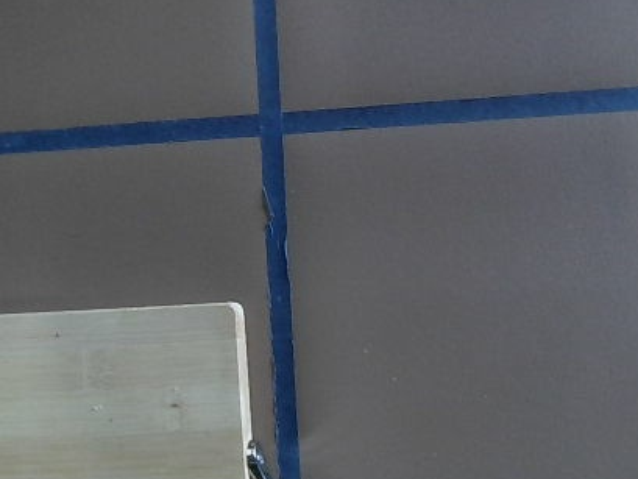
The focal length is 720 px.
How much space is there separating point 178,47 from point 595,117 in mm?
192

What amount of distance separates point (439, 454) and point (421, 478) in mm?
13

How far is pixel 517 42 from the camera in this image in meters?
0.324

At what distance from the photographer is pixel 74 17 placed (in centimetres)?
34.9

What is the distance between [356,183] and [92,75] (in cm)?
13.2

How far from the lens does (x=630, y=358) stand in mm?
312

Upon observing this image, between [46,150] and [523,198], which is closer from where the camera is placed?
[523,198]

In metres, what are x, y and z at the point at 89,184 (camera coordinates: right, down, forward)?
(-0.106, -0.025, 0.344)

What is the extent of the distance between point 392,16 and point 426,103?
42 mm

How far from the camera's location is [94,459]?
12.72 inches

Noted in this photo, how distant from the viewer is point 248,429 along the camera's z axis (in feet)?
1.048

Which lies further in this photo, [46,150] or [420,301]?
[46,150]

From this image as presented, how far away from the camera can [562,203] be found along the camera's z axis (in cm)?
31.9

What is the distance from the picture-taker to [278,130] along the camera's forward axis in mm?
335

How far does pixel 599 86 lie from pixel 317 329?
6.57 inches

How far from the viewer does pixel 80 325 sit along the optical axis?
0.328m

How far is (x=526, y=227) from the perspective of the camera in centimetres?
32.0

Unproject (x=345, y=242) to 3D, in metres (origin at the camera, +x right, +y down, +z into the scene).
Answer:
(0.012, 0.001, 0.329)

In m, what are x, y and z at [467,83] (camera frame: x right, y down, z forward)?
(0.067, -0.070, 0.326)

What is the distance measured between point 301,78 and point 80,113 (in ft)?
0.343
